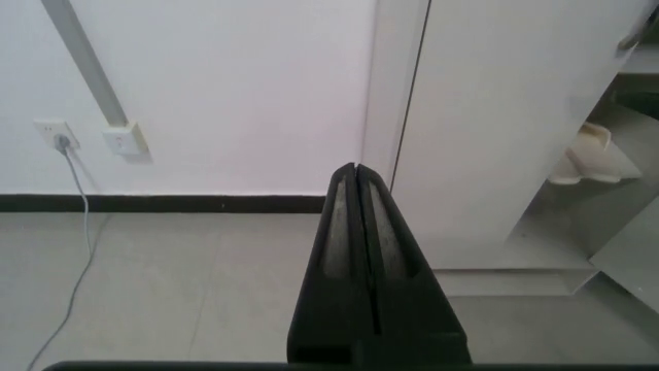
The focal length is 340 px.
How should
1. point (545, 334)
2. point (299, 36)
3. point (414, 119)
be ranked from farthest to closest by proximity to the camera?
point (545, 334), point (299, 36), point (414, 119)

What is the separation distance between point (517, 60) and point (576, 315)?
0.683m

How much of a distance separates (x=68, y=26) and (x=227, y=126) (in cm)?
30.1

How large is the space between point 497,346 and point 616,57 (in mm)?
587

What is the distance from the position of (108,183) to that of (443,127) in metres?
0.786

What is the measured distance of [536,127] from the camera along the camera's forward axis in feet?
1.381

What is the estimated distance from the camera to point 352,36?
0.583 meters

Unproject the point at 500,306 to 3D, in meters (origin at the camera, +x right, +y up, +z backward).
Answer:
(0.395, -0.268, -0.758)

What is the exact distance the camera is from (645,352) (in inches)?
27.79

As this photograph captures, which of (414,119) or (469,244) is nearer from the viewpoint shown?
(414,119)

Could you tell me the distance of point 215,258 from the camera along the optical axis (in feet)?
2.598

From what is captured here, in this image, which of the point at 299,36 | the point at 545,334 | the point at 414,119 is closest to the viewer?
the point at 414,119

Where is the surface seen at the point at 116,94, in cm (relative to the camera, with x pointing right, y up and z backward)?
(-41.2, 18.6, -64.8)

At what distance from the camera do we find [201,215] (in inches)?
33.98

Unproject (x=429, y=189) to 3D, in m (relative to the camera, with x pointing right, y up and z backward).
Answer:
(0.149, 0.001, -0.490)

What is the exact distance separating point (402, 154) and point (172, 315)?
23.40 inches

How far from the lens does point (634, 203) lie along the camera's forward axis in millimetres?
567

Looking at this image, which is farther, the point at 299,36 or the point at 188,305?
the point at 188,305

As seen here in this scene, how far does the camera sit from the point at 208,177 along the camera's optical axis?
2.631 feet

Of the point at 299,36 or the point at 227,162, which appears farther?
the point at 227,162

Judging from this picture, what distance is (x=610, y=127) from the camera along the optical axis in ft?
2.046

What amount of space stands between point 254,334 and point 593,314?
2.497 ft

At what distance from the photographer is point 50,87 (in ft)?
2.087
